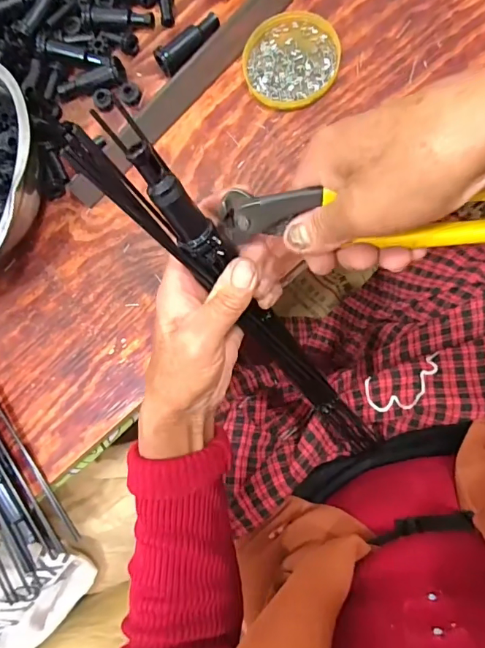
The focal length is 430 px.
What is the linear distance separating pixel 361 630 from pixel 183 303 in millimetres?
194

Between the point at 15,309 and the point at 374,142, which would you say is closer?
the point at 374,142

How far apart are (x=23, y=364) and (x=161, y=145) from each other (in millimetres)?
242

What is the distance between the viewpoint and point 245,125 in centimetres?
39.1

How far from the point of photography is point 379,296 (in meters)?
0.63

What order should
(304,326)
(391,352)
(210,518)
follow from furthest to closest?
(304,326), (391,352), (210,518)

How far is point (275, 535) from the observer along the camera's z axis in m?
0.42

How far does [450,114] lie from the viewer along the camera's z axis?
163mm

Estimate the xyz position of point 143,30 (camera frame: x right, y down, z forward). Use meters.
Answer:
(-0.096, -0.285, 0.421)

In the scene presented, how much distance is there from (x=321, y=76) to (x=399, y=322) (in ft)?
1.00

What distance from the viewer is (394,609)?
0.22 metres

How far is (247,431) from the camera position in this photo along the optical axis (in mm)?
477

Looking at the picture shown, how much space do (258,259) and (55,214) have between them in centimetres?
25.0

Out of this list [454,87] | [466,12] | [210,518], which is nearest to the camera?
[454,87]

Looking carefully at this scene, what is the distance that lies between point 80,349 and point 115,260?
8.8 centimetres

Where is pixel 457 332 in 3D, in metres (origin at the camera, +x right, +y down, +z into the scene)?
(0.243, 0.009, 0.489)

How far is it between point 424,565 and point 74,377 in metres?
0.31

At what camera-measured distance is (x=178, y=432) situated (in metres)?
0.29

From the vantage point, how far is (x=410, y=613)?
21.1 centimetres

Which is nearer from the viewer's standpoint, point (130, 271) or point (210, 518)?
point (210, 518)

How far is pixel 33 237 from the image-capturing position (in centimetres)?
42.1

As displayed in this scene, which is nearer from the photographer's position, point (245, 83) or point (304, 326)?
point (245, 83)

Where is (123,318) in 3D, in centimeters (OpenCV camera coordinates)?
(-10.8, -0.5, 39.1)
